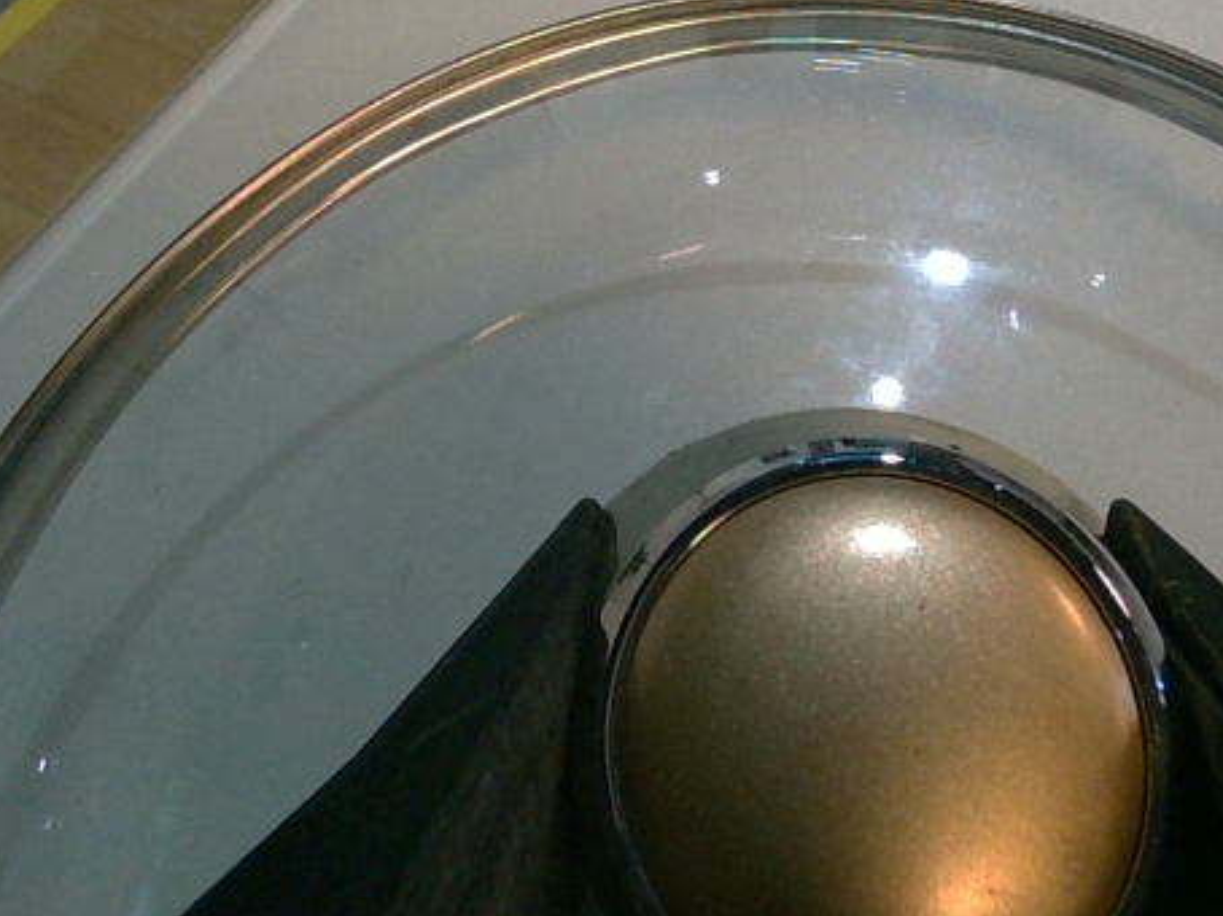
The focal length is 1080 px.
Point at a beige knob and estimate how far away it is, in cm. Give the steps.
Pixel: (876, 723)
Edges: (615, 707), (1138, 707)
Apparent size = 1138 - 615 = 523 px
True size ≈ 3.8 cm
Distance from the camera = focal length × true size / apparent size = 1080 × 3.8 / 523 = 7.8 cm
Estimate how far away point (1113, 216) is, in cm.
18.4
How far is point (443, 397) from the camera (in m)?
0.183
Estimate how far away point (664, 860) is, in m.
0.072
